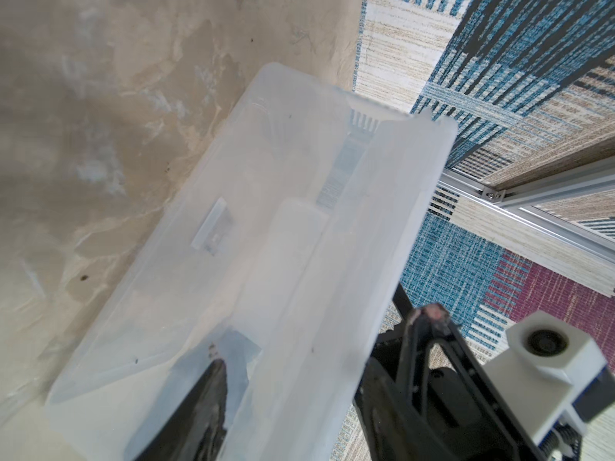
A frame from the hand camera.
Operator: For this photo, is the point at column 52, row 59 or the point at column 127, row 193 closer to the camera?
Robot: The point at column 52, row 59.
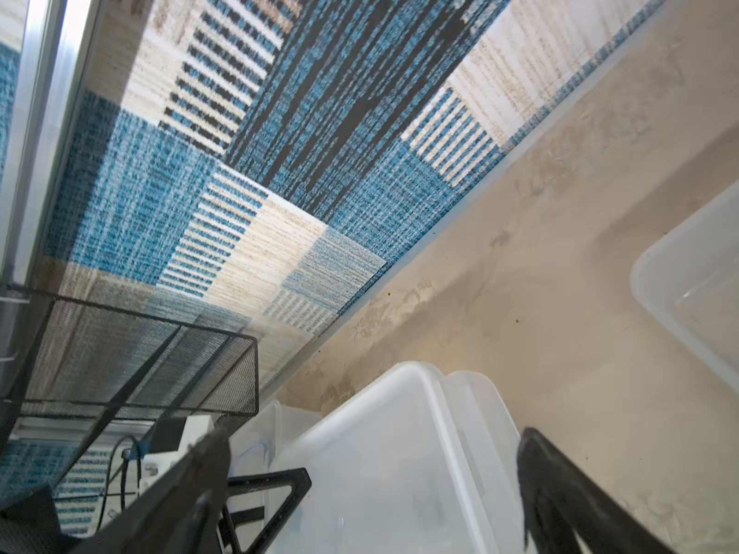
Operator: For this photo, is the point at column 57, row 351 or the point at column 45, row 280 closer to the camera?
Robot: The point at column 45, row 280.
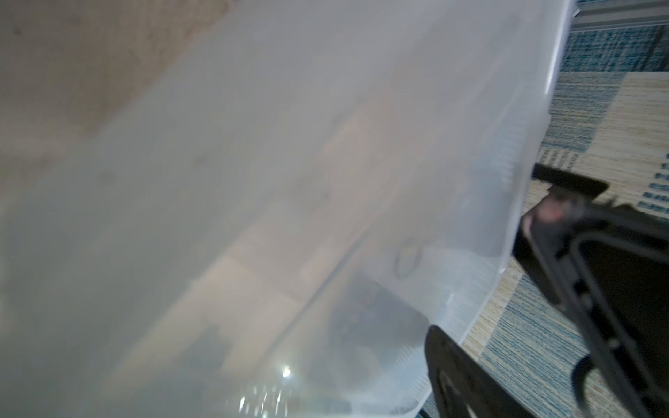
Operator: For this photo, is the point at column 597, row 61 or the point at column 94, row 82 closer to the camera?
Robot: The point at column 94, row 82.
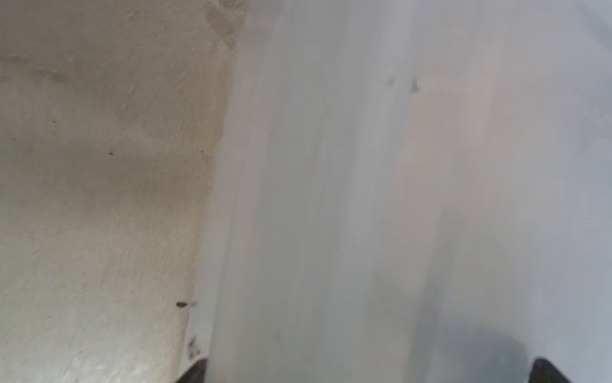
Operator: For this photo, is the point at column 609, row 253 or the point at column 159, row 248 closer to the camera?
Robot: The point at column 609, row 253.
